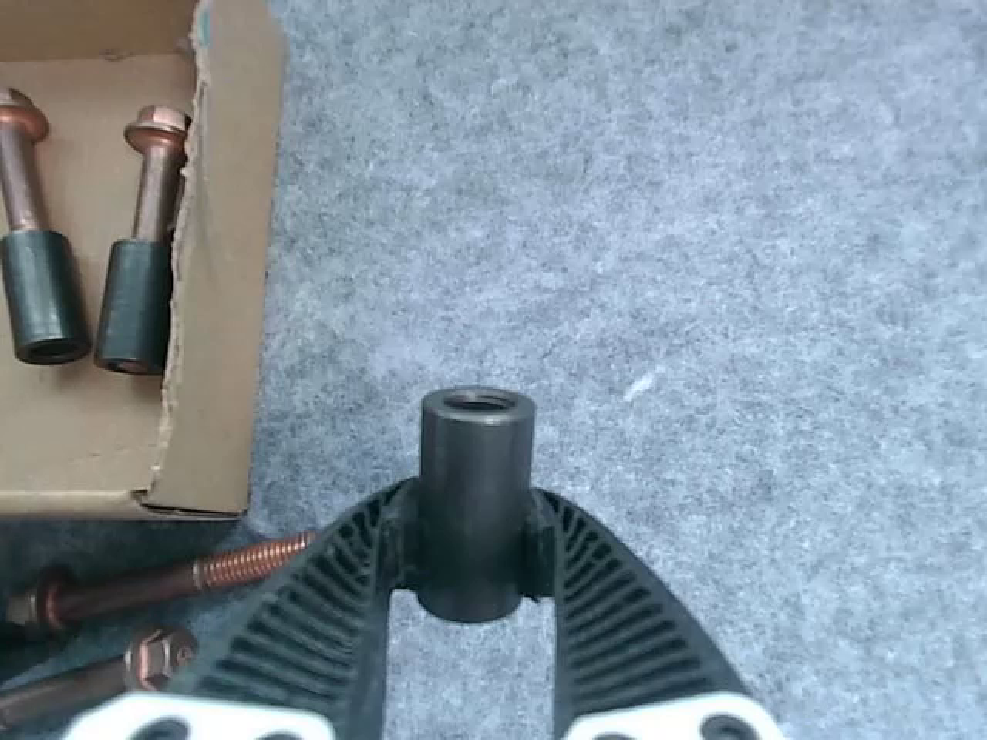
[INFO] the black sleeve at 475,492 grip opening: 0.7in
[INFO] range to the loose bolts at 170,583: 6.9in
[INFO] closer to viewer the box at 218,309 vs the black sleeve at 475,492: the black sleeve
